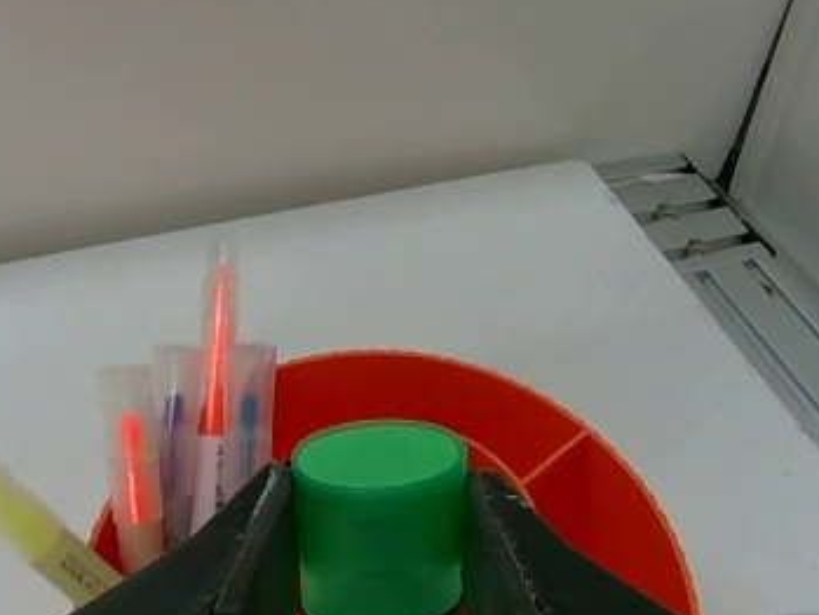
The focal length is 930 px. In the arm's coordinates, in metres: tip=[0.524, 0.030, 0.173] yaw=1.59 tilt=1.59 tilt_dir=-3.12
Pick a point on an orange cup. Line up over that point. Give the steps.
Orange cup: pixel (608, 505)
Where the gripper would land: (376, 489)
Offset right in the image ~ 0.068 m
Offset up in the image ~ 0.055 m
Image right, in the arm's axes = (cos(yaw), sin(yaw)) = (cos(1.59), sin(1.59)) = (-0.019, 1.000)
Image up, in the arm's axes = (-sin(yaw), cos(yaw)) = (-1.000, -0.019)
Move = offset right * image right + offset up * image up = 0.068 * (-0.019, 1.000) + 0.055 * (-1.000, -0.019) = (-0.056, 0.067) m
Goal = tip + move = (0.524, 0.030) + (-0.056, 0.067) = (0.468, 0.097) m
Distance to move = sqrt((-0.056)**2 + 0.067**2) = 0.087 m
Lined up already (within 0.02 m)? 0.087 >= 0.02, so no
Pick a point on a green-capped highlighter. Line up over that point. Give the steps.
Green-capped highlighter: pixel (378, 505)
Where the gripper would land: (376, 489)
Offset right in the image ~ 0.000 m
Offset up in the image ~ -0.013 m
Image right, in the arm's axes = (cos(yaw), sin(yaw)) = (cos(1.59), sin(1.59)) = (-0.019, 1.000)
Image up, in the arm's axes = (-sin(yaw), cos(yaw)) = (-1.000, -0.019)
Move = offset right * image right + offset up * image up = 0.000 * (-0.019, 1.000) + (-0.013) * (-1.000, -0.019) = (0.013, 0.000) m
Goal = tip + move = (0.524, 0.030) + (0.013, 0.000) = (0.537, 0.030) m
Distance to move = sqrt(0.013**2 + 0.000**2) = 0.013 m
Lined up already (within 0.02 m)? 0.013 < 0.02, so yes
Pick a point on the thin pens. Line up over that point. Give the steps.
Thin pens: pixel (210, 416)
Where the gripper would land: (376, 489)
Offset right in the image ~ -0.037 m
Offset up in the image ~ 0.056 m
Image right, in the arm's axes = (cos(yaw), sin(yaw)) = (cos(1.59), sin(1.59)) = (-0.019, 1.000)
Image up, in the arm's axes = (-sin(yaw), cos(yaw)) = (-1.000, -0.019)
Move = offset right * image right + offset up * image up = -0.037 * (-0.019, 1.000) + 0.056 * (-1.000, -0.019) = (-0.055, -0.038) m
Goal = tip + move = (0.524, 0.030) + (-0.055, -0.038) = (0.469, -0.008) m
Distance to move = sqrt((-0.055)**2 + (-0.038)**2) = 0.067 m
Lined up already (within 0.02 m)? 0.067 >= 0.02, so no
